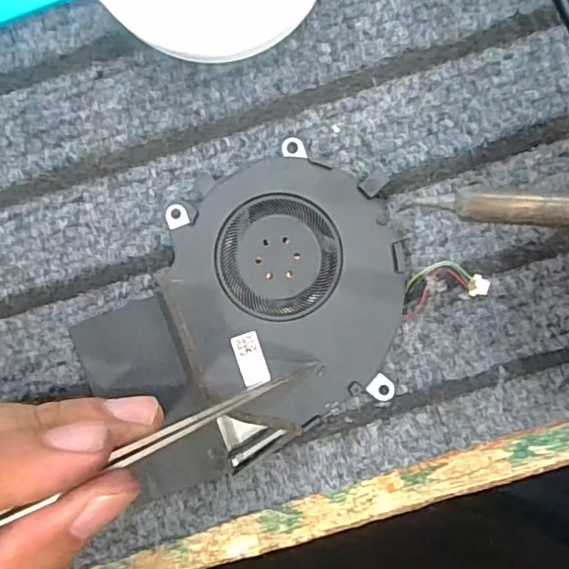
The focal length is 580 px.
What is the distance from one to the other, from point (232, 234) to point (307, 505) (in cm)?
9.7

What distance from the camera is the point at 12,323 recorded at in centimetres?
19.8

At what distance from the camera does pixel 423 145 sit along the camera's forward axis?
7.48 inches

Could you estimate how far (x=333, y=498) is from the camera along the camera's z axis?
0.660 feet

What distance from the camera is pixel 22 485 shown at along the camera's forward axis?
11.3 centimetres

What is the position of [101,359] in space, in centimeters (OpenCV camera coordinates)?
(-6.1, 2.5, 19.6)

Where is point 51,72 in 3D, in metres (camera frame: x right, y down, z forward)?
(-0.077, -0.070, 0.194)

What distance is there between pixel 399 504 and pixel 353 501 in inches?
0.62

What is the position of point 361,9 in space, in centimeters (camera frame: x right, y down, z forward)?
(2.5, -8.9, 18.9)

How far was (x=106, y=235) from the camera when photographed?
7.70 inches

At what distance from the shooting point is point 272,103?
19.1 centimetres

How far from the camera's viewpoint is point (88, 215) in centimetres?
19.5

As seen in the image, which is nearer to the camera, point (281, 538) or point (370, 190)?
point (370, 190)

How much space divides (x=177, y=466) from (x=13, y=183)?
110 mm

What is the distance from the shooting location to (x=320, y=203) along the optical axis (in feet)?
0.603

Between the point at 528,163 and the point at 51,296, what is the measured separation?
0.538 feet

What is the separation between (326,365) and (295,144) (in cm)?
7.2

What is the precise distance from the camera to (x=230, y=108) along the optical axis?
19.2cm

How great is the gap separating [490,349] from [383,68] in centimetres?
9.8
